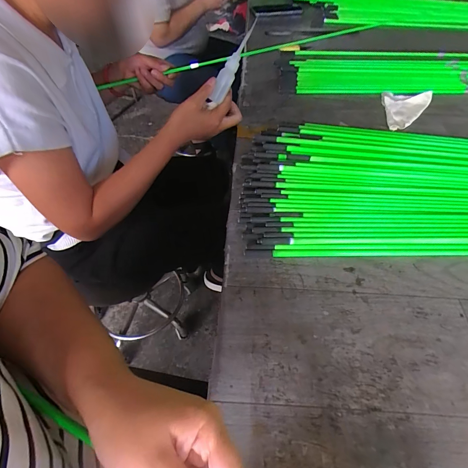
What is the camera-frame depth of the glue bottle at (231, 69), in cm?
51.3
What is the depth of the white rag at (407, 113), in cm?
60.6
